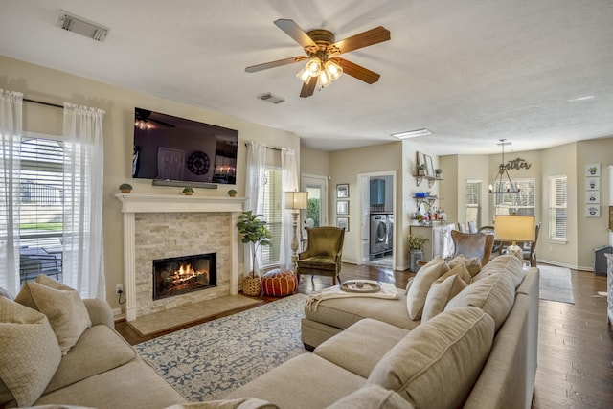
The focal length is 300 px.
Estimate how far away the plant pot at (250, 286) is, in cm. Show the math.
Opposite edges: (251, 274), (251, 296)
Real span ≈ 32.4 cm
Span in the image = 296 − 274 = 22 px
Distance = focal length × real span ÷ span in the image = 300 × 32.4 ÷ 22 = 441.8 cm
